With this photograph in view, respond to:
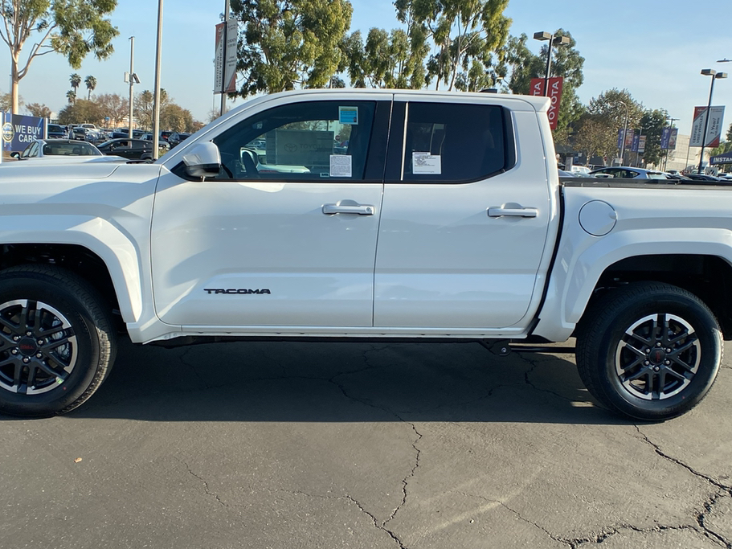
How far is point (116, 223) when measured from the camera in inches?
151

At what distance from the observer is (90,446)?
3.73m

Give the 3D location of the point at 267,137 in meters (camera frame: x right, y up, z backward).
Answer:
(-0.59, 0.81, -4.04)

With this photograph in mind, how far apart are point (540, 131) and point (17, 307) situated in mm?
3278

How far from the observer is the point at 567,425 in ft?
14.1

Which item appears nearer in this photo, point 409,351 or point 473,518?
point 473,518

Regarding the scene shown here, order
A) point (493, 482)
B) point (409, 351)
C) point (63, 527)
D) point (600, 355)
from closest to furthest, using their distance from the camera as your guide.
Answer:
1. point (63, 527)
2. point (493, 482)
3. point (600, 355)
4. point (409, 351)

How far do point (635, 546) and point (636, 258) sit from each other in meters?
1.87

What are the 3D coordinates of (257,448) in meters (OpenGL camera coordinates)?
(-0.61, -0.97, -3.78)

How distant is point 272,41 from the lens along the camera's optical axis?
2122cm

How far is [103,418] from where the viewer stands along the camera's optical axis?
4.12m

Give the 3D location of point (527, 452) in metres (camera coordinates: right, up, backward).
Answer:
(0.92, -1.01, -3.88)

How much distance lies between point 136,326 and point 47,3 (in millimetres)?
19542

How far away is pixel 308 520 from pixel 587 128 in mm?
69000

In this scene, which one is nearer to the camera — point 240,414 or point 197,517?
point 197,517

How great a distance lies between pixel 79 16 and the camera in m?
20.6

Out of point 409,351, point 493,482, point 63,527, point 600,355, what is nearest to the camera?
point 63,527

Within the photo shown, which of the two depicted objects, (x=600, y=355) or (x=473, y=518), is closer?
(x=473, y=518)

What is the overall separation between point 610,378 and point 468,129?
5.80ft

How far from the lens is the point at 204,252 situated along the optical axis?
391 centimetres

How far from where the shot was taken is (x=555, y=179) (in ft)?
13.5

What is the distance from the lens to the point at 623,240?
4021 millimetres

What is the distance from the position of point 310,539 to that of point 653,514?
1647mm
